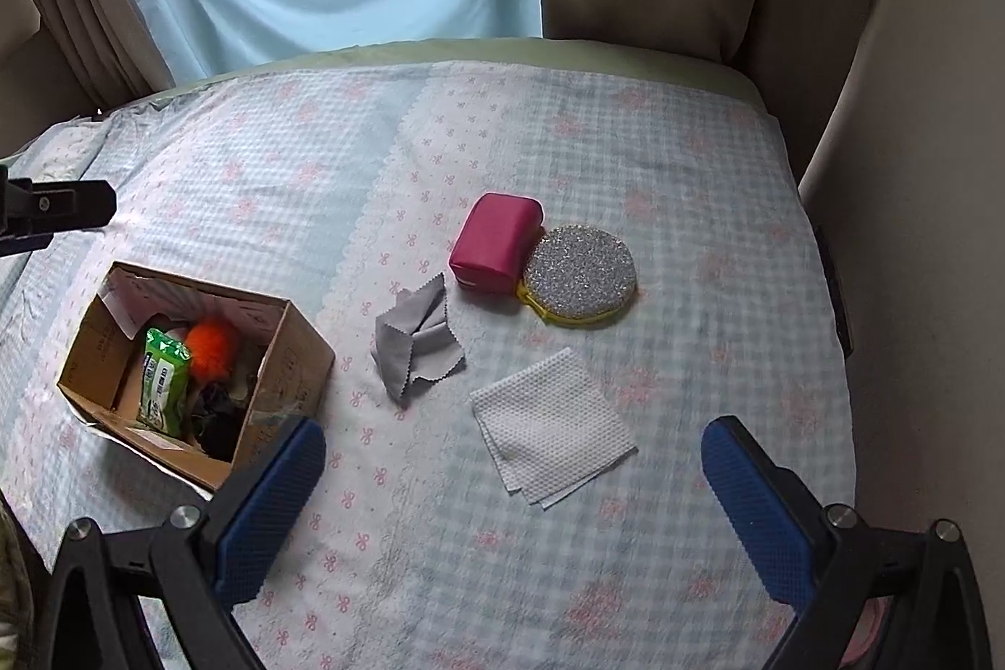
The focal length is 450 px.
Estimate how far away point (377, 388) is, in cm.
39.6
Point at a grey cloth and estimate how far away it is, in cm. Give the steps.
Position in the image: (419, 346)
Edges: (373, 358), (449, 328)
Apparent size = sqrt((449 - 373)^2 + (358 - 328)^2) = 82 px
Actual size ≈ 7.6 cm
Depth = focal length * actual size / apparent size = 450 * 7.6 / 82 = 41.7 cm
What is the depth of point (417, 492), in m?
0.34
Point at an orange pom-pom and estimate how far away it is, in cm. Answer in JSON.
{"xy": [213, 340], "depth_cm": 36.8}
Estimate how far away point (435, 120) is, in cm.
59.3
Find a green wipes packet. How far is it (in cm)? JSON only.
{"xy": [165, 362], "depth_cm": 35.2}
